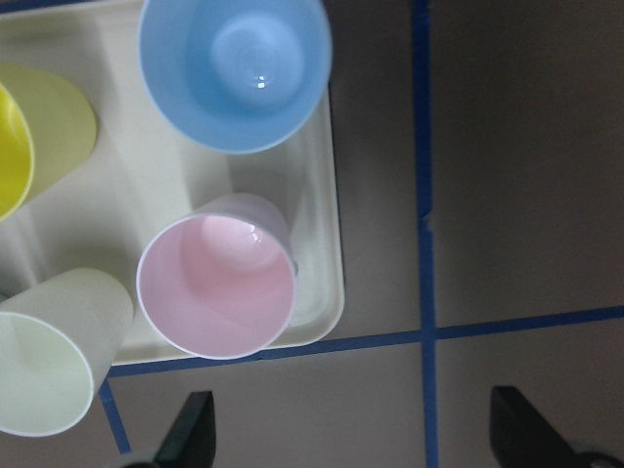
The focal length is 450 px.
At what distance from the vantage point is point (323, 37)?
178 millimetres

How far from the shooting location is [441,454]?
360 mm

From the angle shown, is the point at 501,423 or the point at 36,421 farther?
the point at 36,421

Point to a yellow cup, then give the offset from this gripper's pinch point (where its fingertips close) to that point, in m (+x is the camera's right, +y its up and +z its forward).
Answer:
(40,136), offset (-0.133, 0.101, 0.038)

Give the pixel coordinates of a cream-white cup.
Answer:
[54,351]

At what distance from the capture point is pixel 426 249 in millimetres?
301

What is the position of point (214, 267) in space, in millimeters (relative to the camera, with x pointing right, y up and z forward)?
(-65, -21, 293)

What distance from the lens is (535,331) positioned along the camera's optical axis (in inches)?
12.72

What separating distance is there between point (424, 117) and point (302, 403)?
0.730 ft

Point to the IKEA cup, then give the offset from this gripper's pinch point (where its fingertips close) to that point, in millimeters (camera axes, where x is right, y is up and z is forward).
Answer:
(215, 283), offset (-74, 28, 121)

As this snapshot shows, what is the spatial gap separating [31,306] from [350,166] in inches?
7.65

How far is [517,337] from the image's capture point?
32.5 cm

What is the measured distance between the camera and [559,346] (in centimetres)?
32.7

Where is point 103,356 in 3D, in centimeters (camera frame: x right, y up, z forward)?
(-11.7, -6.7, 25.1)

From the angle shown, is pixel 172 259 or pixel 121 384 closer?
pixel 172 259

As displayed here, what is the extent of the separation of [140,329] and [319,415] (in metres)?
0.147

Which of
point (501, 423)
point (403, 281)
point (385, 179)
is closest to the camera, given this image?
point (501, 423)

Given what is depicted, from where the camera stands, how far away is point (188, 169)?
10.84 inches

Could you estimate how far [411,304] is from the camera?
0.315 m

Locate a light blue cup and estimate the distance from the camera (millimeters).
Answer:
(234, 68), 248 millimeters

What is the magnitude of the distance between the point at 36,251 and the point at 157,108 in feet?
0.560
